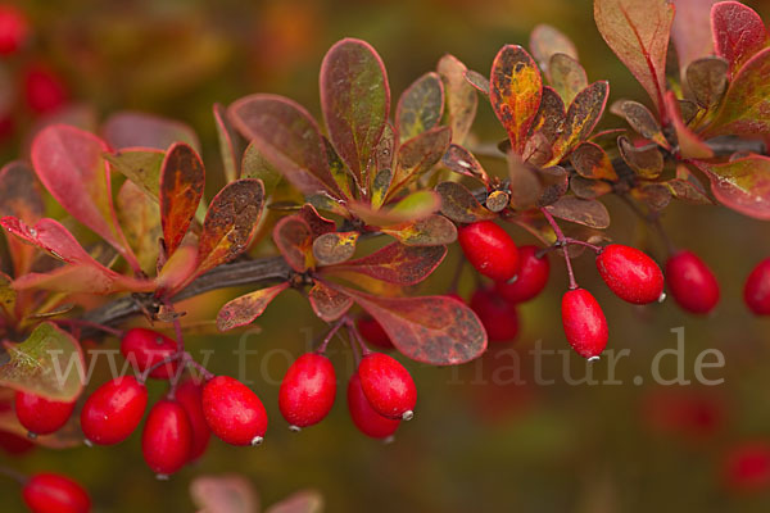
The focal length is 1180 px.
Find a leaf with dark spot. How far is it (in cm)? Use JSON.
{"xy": [426, 326], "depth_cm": 15.2}
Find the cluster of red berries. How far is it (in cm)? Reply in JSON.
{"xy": [365, 389], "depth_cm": 15.2}
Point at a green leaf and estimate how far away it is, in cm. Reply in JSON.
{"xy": [457, 98], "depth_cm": 16.8}
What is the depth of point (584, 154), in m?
0.154
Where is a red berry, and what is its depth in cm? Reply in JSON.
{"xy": [194, 414], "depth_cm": 16.8}
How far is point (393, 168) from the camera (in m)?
0.151
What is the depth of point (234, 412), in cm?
15.0
